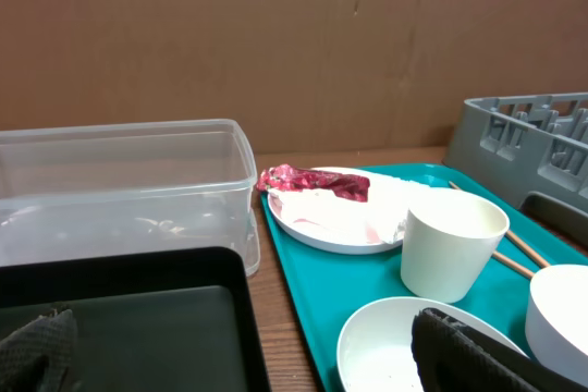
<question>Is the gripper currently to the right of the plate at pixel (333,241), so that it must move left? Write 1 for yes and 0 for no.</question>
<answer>0</answer>
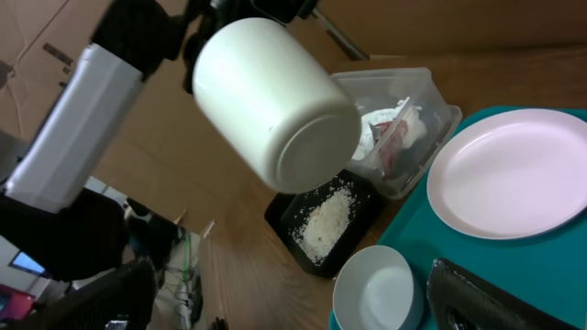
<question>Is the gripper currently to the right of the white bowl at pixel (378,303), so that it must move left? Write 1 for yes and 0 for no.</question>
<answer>0</answer>
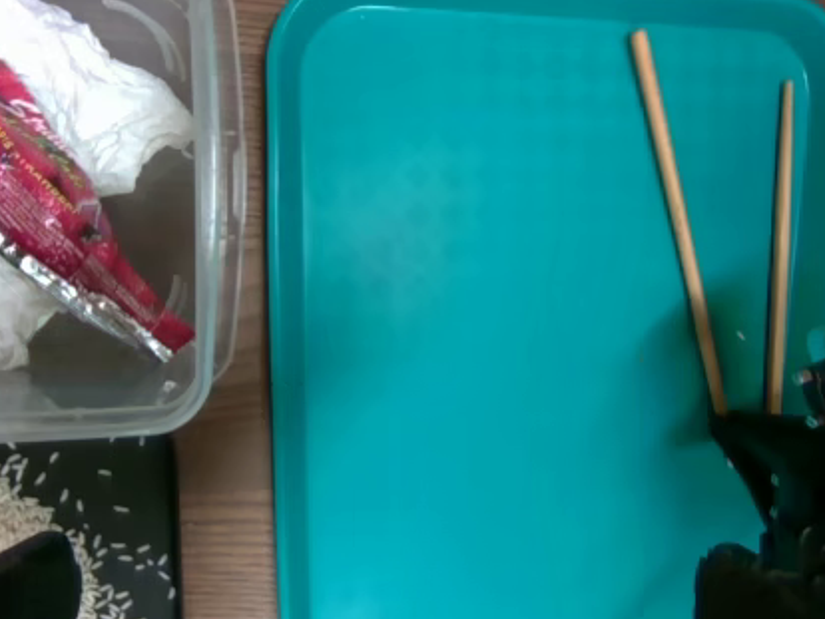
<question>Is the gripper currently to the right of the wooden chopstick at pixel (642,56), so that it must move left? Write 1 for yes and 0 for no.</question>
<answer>0</answer>
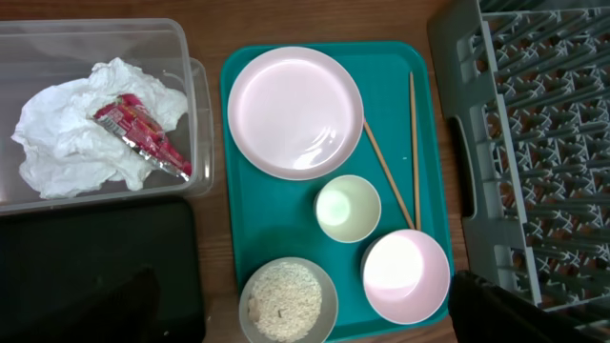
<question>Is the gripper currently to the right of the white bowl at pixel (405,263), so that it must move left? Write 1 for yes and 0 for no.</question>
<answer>0</answer>
